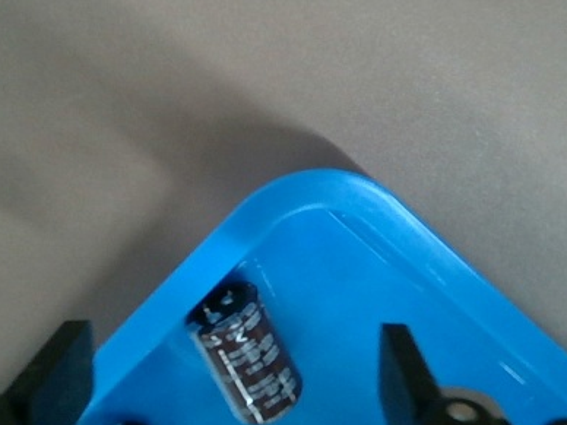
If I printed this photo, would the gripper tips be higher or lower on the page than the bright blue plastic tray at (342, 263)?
Lower.
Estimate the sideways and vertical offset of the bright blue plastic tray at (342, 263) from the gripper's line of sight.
39 mm right / 10 mm up.
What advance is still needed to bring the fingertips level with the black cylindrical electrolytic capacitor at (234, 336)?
~35 mm.
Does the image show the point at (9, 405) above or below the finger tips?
Below.
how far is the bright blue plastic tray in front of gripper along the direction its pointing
~63 mm.
